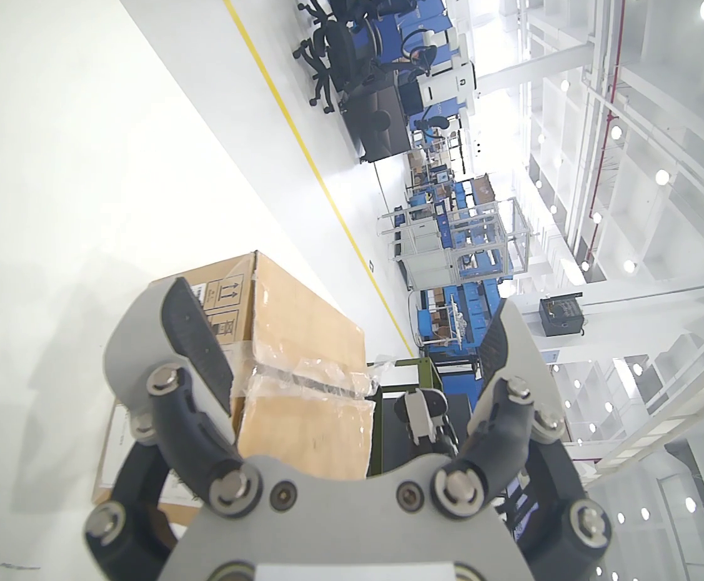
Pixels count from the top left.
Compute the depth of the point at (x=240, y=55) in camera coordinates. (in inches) about 66.5 in
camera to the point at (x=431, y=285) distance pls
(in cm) about 486.1 cm
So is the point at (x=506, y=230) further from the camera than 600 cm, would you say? no
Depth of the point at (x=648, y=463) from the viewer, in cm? about 482.5 cm
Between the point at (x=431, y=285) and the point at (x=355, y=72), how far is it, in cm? about 324.3 cm
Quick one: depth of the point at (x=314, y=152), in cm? about 247.4 cm
